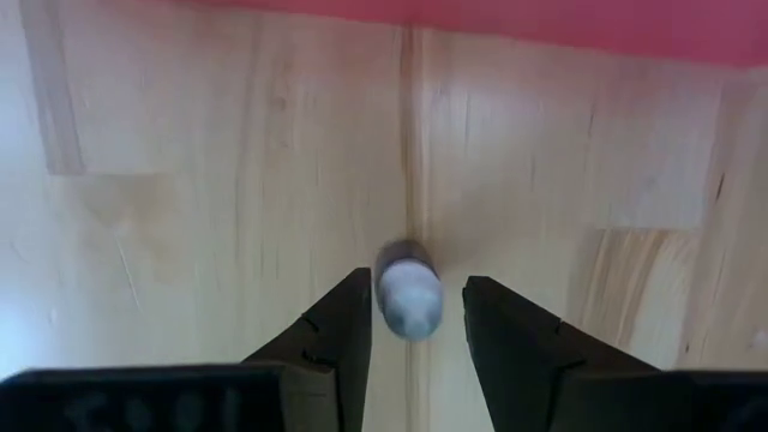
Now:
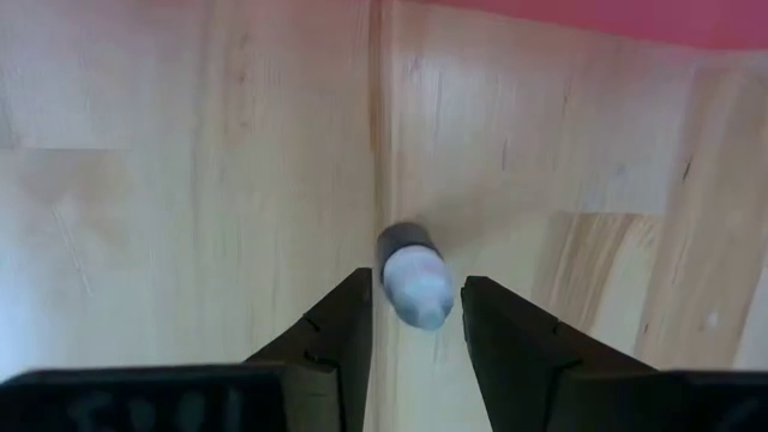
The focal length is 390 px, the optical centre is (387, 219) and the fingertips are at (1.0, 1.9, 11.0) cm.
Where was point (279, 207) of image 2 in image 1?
[315, 222]
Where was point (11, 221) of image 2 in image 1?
[74, 239]
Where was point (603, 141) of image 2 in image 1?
[631, 157]
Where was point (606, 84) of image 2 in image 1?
[634, 103]
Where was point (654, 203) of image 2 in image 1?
[689, 218]
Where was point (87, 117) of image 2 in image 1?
[143, 143]
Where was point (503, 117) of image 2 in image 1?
[530, 135]
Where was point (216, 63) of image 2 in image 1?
[260, 90]
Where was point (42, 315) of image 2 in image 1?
[95, 324]
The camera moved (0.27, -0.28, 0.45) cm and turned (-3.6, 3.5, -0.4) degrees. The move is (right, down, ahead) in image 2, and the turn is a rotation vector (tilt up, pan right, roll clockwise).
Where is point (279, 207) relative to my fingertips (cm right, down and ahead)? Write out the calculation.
Same point in image 1: (315, 222)
Lens distortion: small, but the point shifts too little to triangulate reliably
Depth ≈ 12.5 cm
Right of the camera = (x - centre x) * depth / focal length = (279 - 387) * 12.5 / 390 = -3.5 cm
Down from the camera = (y - centre y) * depth / focal length = (207 - 219) * 12.5 / 390 = -0.4 cm
Offset = (right, down, depth) - fingertips = (-3.5, -0.4, 12.5) - (1.0, 1.9, 11.0) = (-4.5, -2.3, 1.5) cm
Would closing now pinch that exact spot? no
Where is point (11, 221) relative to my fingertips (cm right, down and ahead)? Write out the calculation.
Same point in image 1: (74, 239)
Lens distortion: small
Corrected for the turn = (74, 239) rotated by (3.6, -3.5, 0.4) degrees = (33, 212)
Disparity in x = 33 - 11 = 22 px
Pixels from centre = 33 - 387 = -354 px
Depth = (focal length * move right - pixels from centre * move ahead) / disparity = (390 * 0.27 - (-354) * 0.45) / 22 = (105.3 - (-159.3)) / 22 = 264.6 / 22 = 12.0 cm
Right of the camera = (x - centre x) * depth / focal length = (11 - 387) * 12.0 / 390 = -11.6 cm
Down from the camera = (y - centre y) * depth / focal length = (221 - 219) * 12.0 / 390 = 0.1 cm
Offset = (right, down, depth) - fingertips = (-11.6, 0.1, 12.0) - (1.0, 1.9, 11.0) = (-12.6, -1.8, 1.0) cm
Would closing now pinch that exact spot? no
